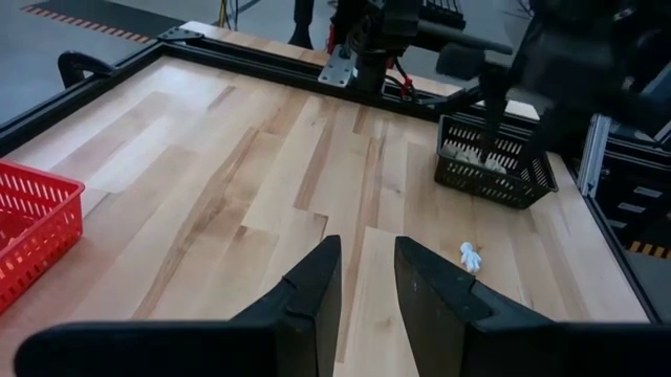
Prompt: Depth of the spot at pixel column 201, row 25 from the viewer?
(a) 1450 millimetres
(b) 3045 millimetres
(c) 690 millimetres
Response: c

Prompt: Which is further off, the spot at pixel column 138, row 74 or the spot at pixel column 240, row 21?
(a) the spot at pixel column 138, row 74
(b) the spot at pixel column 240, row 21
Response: b

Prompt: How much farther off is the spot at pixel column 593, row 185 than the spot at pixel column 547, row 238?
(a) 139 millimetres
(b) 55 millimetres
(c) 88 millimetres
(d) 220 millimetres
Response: c

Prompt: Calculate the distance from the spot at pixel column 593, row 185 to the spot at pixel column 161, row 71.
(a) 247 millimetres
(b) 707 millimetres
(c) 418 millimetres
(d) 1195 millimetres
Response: b

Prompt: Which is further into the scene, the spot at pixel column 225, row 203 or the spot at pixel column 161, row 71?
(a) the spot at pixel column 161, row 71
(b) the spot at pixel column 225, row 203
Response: a

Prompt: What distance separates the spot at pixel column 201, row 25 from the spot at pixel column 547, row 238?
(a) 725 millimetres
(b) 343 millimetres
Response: a

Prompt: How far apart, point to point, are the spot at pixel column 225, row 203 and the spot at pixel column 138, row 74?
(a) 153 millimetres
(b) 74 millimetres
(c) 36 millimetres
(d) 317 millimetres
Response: d

